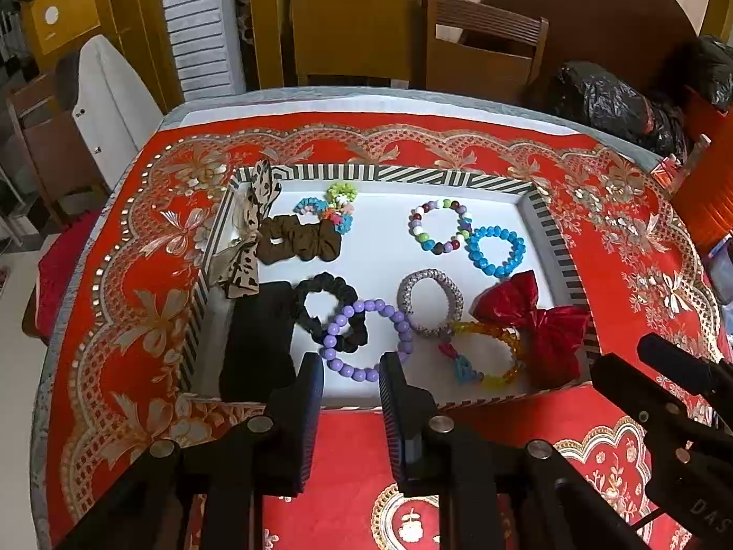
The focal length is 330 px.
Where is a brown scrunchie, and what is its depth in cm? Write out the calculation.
Location: (306, 242)
Edge pixels: (258, 240), (340, 236)
Span in pixels = sqrt((340 - 258)**2 + (240 - 236)**2) = 82 px
Real span ~ 7.3 cm
Depth = focal length * real span / span in pixels = 330 * 7.3 / 82 = 29.4 cm
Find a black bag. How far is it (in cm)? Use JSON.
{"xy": [585, 94], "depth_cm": 56.4}
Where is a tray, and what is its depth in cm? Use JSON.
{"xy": [379, 251], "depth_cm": 29.8}
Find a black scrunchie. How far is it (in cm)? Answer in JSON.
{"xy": [321, 283], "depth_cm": 26.5}
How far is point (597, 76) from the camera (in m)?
0.546
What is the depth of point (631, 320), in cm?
27.0
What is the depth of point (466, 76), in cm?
74.3
